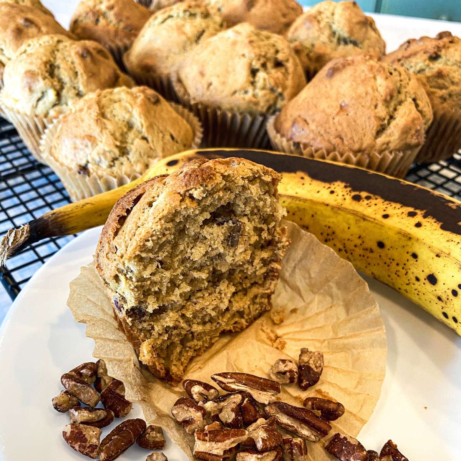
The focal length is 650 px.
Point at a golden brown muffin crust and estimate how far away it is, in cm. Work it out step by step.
Location: (357, 108)
Endpoints: (277, 116), (429, 104)
Apparent size = √((429 − 277)² + (116 − 104)²) = 152 px
Real size ≈ 6.8 cm
Depth = focal length × real size / apparent size = 650 × 6.8 / 152 = 29.1 cm
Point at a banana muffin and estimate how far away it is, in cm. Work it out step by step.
Location: (191, 257)
Endpoints: (136, 352), (251, 161)
Apparent size = √((251 − 136)² + (352 − 161)²) = 223 px
Real size ≈ 7.4 cm
Depth = focal length × real size / apparent size = 650 × 7.4 / 223 = 21.6 cm
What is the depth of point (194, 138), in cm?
32.3
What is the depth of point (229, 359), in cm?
23.4
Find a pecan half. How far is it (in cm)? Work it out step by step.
Location: (299, 420)
Endpoints: (266, 406), (327, 433)
Apparent size = √((327 − 266)² + (433 − 406)²) = 67 px
Real size ≈ 2.1 cm
Depth = focal length × real size / apparent size = 650 × 2.1 / 67 = 20.4 cm
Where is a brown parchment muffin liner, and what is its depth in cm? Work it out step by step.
Location: (106, 181)
Endpoints: (58, 177), (202, 133)
Apparent size = √((202 − 58)² + (177 − 133)²) = 151 px
Real size ≈ 7.0 cm
Depth = focal length × real size / apparent size = 650 × 7.0 / 151 = 30.1 cm
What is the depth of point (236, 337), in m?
0.243
